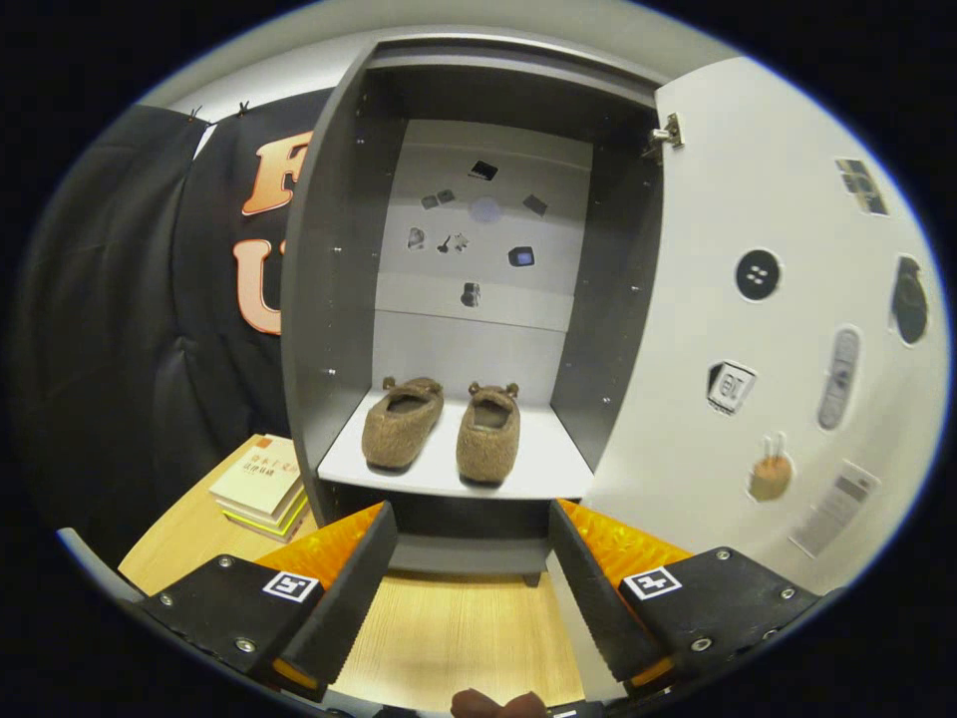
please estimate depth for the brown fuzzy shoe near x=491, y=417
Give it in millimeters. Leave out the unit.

418

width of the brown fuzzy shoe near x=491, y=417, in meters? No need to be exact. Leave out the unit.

0.07

